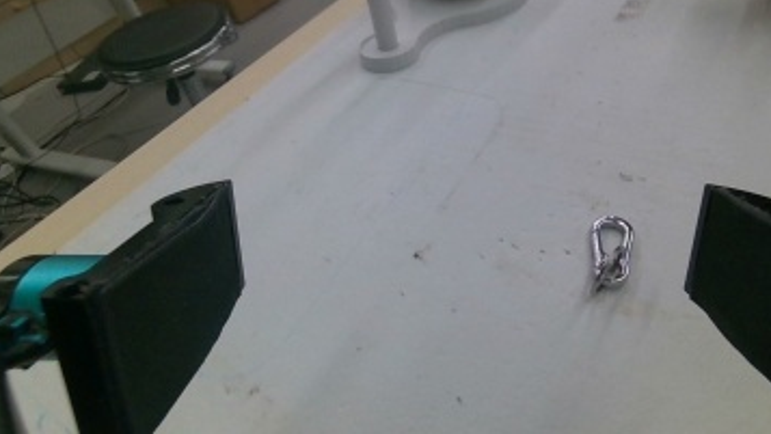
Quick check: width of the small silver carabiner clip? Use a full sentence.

The true width of the small silver carabiner clip is 1.9cm.

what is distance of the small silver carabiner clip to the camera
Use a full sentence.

The depth of the small silver carabiner clip is 26.4cm.

